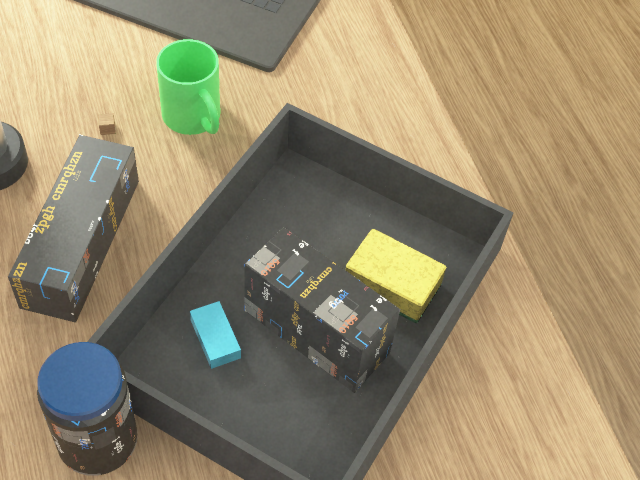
The real width of the mug is roughly 71 millimeters.
The real-world width of the block seen at (215, 334) is close to 36 millimeters.
From one end to the other, the block seen at (215, 334) is roughly 69 millimeters.
The span of the mug along its longest direction is 115 millimeters.
